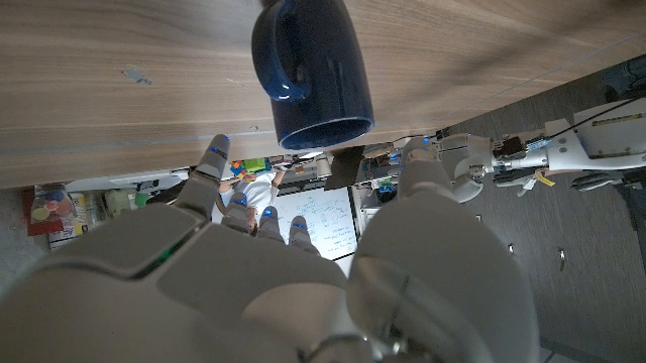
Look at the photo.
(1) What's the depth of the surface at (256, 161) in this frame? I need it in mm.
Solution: around 851 millimeters
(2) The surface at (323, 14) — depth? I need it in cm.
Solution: around 15.7 centimeters
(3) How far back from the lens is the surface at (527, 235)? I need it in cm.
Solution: around 178.7 centimeters
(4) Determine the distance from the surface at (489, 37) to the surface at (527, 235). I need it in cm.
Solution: around 212.7 centimeters
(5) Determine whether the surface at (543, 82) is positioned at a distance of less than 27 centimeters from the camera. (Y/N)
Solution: N
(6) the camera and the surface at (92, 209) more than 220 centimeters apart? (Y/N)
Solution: N
